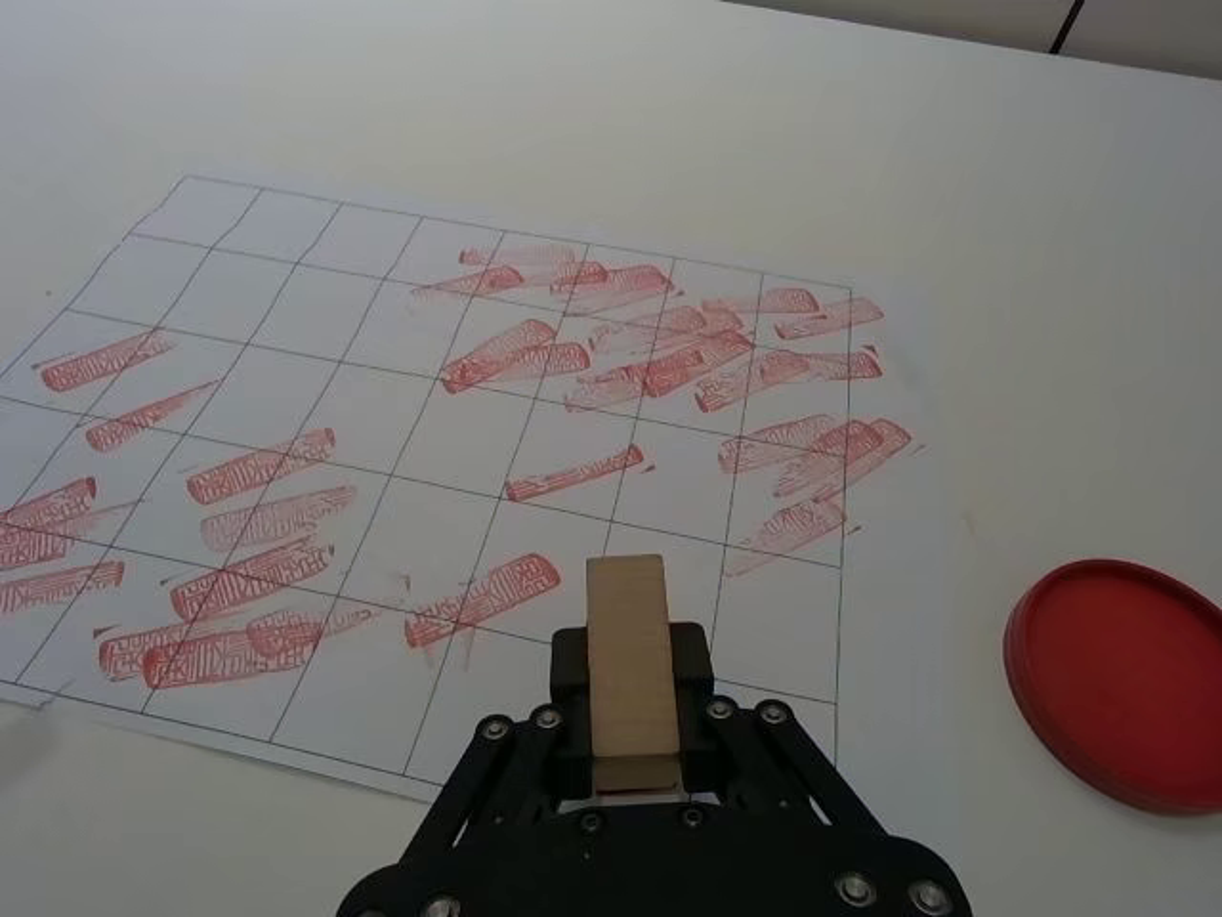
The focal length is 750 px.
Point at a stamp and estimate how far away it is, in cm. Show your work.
Pixel: (260, 467)
Endpoints: (190, 492), (335, 439)
Span in the image = sqrt((335 - 190)^2 + (492 - 439)^2) = 154 px
True span: about 4.3 cm
Distance = focal length * true span / span in the image = 750 * 4.3 / 154 = 20.9 cm
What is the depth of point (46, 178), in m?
0.29
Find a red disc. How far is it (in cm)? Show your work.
Pixel: (1114, 648)
Endpoints: (1113, 560), (1113, 795)
Span in the image = 795 - 560 = 235 px
True span: about 6.3 cm
Distance = focal length * true span / span in the image = 750 * 6.3 / 235 = 20.1 cm
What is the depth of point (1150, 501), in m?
0.23
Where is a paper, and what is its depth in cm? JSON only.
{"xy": [325, 444], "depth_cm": 22.7}
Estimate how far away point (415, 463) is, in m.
0.22
